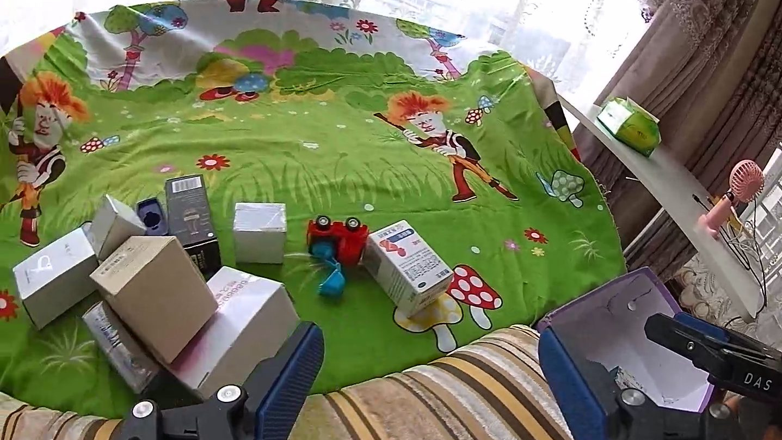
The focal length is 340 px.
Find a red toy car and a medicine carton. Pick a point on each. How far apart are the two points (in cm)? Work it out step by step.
Red toy car: pixel (338, 237), depth ≈ 27.4 cm
Medicine carton: pixel (408, 265), depth ≈ 26.6 cm
Difference in the image plane ≈ 6.4 cm
Depth difference = 27.4 - 26.6 = 0.8 cm
Straight-line distance = √(difference in the image plane² + depth difference²) = √(6.4² + 0.8²) = 6.4 cm
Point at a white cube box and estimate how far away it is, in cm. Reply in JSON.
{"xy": [260, 232], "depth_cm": 23.6}
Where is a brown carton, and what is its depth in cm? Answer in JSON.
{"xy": [155, 298], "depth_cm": 12.9}
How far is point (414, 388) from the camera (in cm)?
19.3
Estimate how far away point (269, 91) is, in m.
0.449
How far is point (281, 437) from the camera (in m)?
0.070
